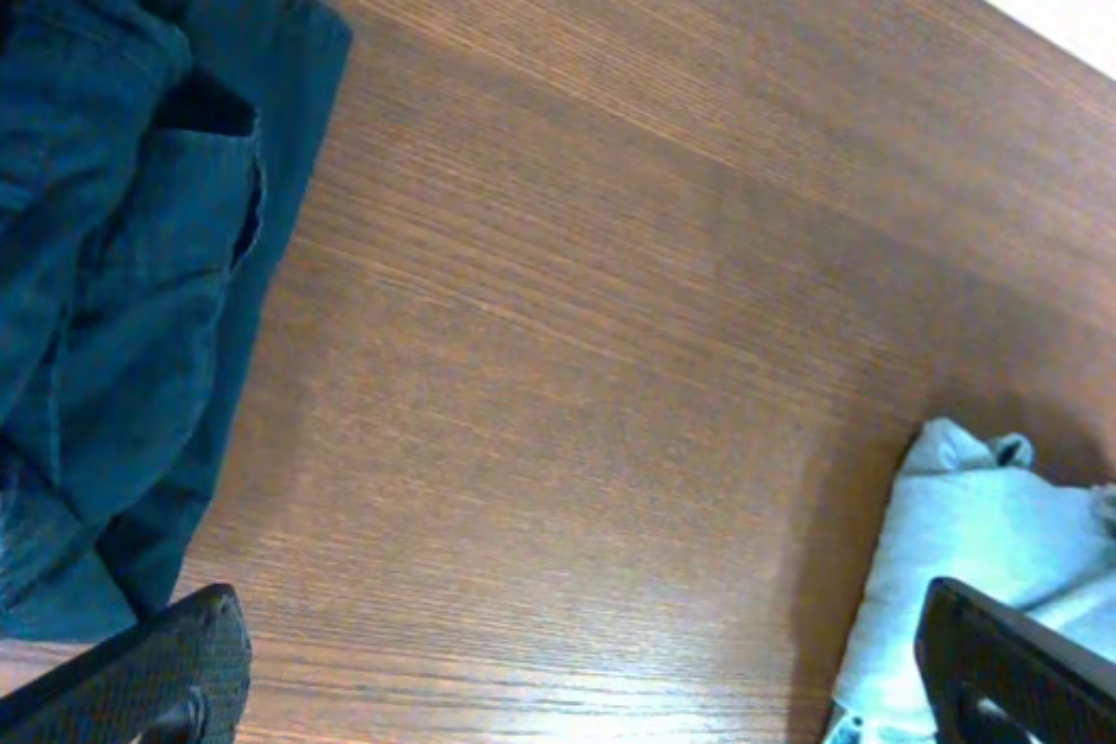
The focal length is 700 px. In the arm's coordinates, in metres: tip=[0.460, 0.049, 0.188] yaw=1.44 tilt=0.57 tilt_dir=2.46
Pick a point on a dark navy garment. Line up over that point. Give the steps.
Dark navy garment: pixel (118, 105)
Where the gripper would land: (430, 465)
Offset right in the picture ≈ -0.088 m
Offset up in the picture ≈ 0.102 m
Picture right, in the arm's axes = (cos(yaw), sin(yaw)) = (cos(1.44), sin(1.44)) = (0.130, 0.991)
Picture up, in the arm's axes = (-sin(yaw), cos(yaw)) = (-0.991, 0.130)
Move = offset right · picture right + offset up · picture up = -0.088 · (0.130, 0.991) + 0.102 · (-0.991, 0.130) = (-0.113, -0.074) m
Target = tip + move = (0.460, 0.049) + (-0.113, -0.074) = (0.347, -0.025) m
Distance to move = √((-0.113)² + (-0.074)²) = 0.135 m
Lined up before the move (within 0.02 m)? 0.135 ≥ 0.02, so no
